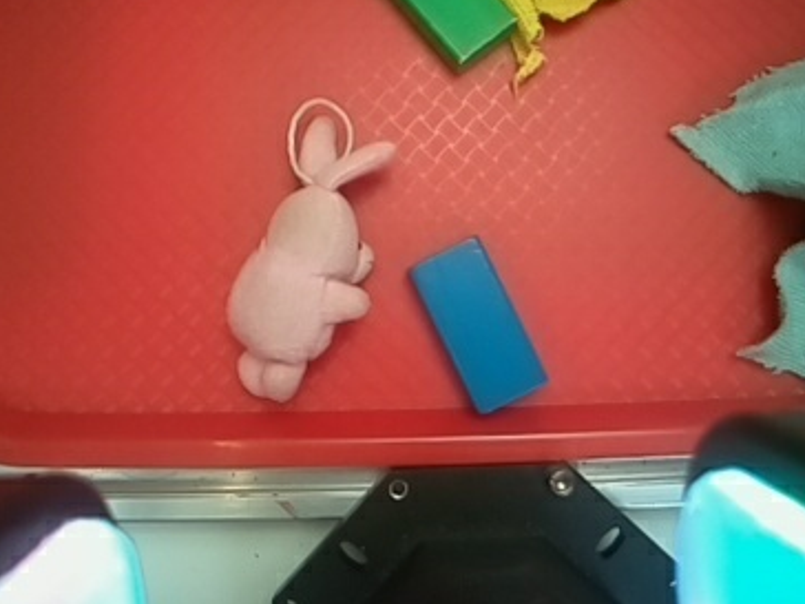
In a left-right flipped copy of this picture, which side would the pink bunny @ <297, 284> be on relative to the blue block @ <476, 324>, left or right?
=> Right
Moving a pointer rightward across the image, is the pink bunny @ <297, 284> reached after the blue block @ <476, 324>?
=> No
